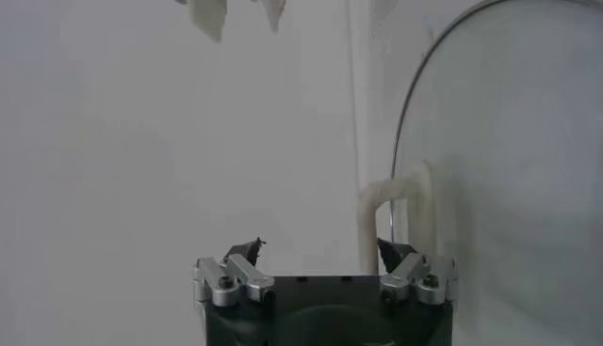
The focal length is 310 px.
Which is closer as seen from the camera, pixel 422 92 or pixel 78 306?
pixel 422 92

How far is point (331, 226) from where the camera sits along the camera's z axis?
1.808 ft

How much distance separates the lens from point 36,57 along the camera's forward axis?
1.657 ft

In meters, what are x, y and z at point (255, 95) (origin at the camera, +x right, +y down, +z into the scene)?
(-0.083, -0.138, 0.542)

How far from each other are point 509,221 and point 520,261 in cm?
2.1

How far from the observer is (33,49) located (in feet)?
1.653

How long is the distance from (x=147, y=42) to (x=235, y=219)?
33.7 cm

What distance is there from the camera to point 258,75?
543 millimetres

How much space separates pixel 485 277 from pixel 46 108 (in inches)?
25.49

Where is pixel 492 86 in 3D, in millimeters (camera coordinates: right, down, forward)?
(108, -51, 176)

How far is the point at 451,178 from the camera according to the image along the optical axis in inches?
8.67

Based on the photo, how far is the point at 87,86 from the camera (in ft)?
1.687

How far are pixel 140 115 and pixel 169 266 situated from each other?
26.0 centimetres

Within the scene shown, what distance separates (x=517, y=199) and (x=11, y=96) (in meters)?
0.695

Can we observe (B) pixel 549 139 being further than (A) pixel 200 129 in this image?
No

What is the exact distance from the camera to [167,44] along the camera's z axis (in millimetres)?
528

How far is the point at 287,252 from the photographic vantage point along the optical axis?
1.770ft

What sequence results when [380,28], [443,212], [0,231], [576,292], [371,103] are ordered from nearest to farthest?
[576,292] < [443,212] < [380,28] < [371,103] < [0,231]

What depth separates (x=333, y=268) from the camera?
0.551 meters

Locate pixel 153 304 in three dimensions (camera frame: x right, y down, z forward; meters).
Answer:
(-0.251, 0.217, 0.514)

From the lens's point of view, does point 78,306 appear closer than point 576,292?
No

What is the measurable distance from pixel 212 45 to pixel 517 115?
50.2 cm

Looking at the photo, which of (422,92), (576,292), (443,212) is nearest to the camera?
(576,292)
